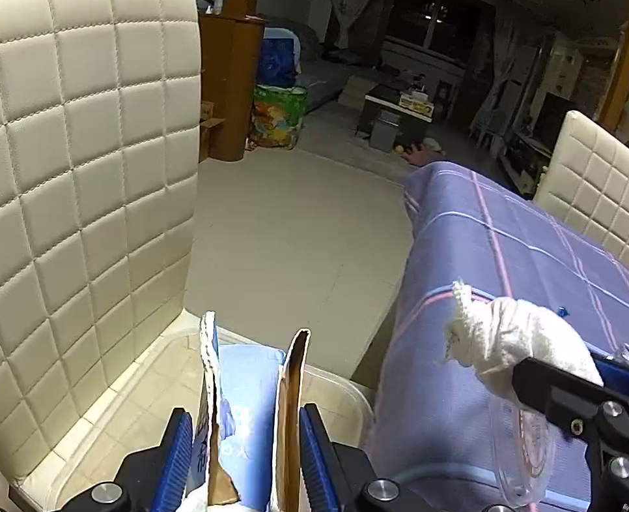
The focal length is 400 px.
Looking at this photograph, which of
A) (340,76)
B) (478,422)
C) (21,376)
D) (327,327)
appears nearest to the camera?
(478,422)

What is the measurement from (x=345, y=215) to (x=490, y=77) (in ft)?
15.00

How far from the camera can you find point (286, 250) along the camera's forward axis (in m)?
1.72

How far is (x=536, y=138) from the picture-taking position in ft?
12.74

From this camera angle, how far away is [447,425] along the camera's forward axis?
0.21 metres

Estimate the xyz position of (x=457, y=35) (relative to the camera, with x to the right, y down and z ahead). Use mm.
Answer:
(2253, -3330, 5098)

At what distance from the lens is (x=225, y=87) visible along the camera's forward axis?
6.857 feet

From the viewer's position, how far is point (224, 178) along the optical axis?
214.1 centimetres

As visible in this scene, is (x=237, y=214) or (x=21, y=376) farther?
(x=237, y=214)

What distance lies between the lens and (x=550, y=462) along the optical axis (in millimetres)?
163

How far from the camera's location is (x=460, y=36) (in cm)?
508.8

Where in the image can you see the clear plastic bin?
(329, 394)

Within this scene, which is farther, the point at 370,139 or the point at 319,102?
the point at 319,102

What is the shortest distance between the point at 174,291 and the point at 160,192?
185 mm

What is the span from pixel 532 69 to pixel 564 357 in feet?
19.06

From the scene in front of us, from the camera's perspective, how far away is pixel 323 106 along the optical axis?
13.515ft

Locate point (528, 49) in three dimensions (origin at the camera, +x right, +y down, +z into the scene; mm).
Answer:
(3101, -2964, 4504)

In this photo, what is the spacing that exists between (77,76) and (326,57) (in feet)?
18.42
